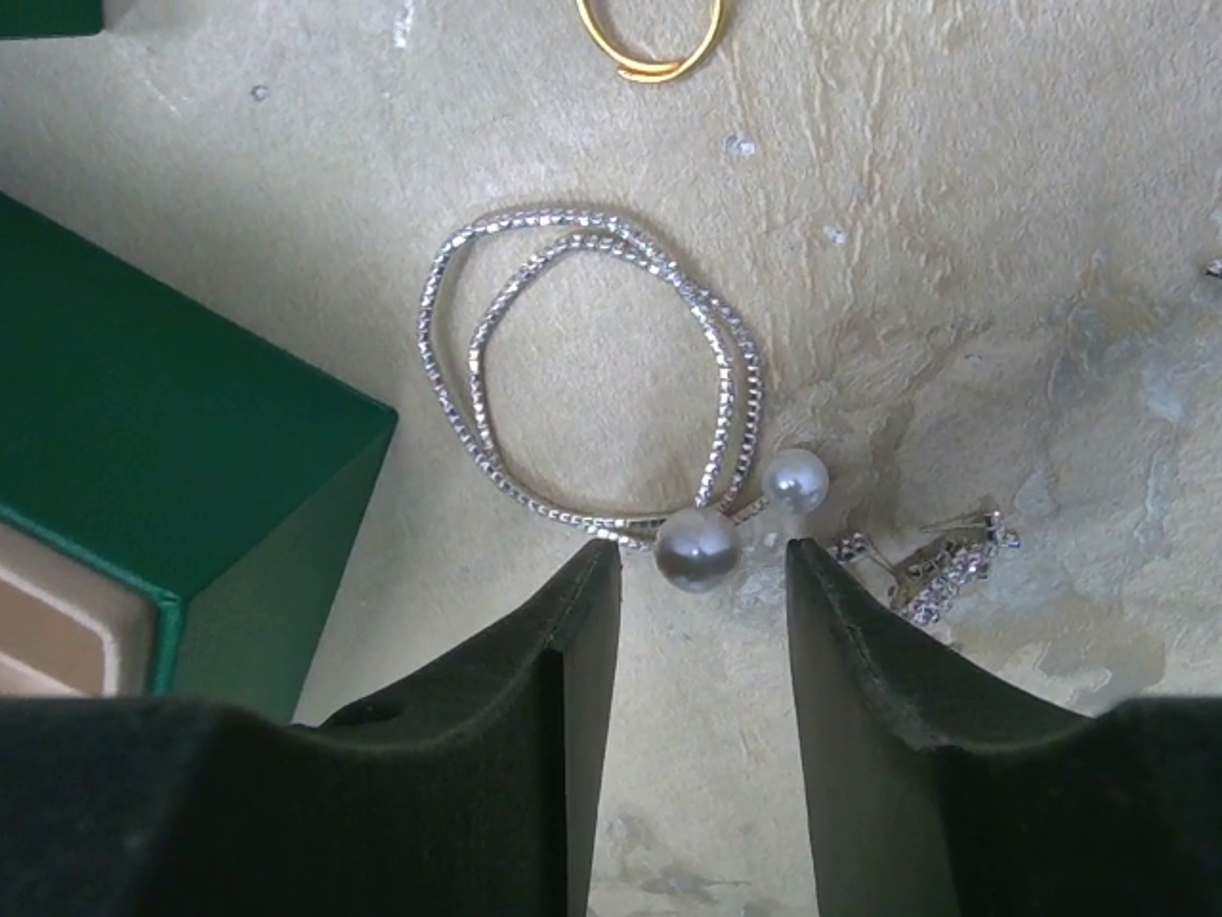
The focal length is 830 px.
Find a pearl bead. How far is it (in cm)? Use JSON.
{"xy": [697, 535], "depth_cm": 14.3}
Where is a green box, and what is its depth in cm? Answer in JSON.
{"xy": [96, 409], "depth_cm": 12.6}
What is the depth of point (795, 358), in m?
0.14
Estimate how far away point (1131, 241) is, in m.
0.12
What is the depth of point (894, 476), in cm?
14.5
